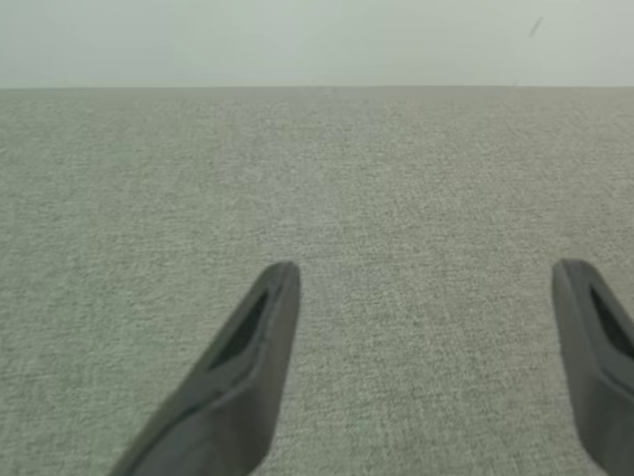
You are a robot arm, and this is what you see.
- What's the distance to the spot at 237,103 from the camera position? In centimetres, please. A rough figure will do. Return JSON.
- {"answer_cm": 36}
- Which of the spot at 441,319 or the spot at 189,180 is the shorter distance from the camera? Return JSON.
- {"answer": "spot at 441,319"}
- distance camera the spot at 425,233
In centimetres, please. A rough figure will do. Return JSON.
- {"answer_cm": 24}
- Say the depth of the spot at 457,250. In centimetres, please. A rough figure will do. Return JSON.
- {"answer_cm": 23}
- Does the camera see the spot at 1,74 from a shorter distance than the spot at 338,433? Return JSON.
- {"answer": false}
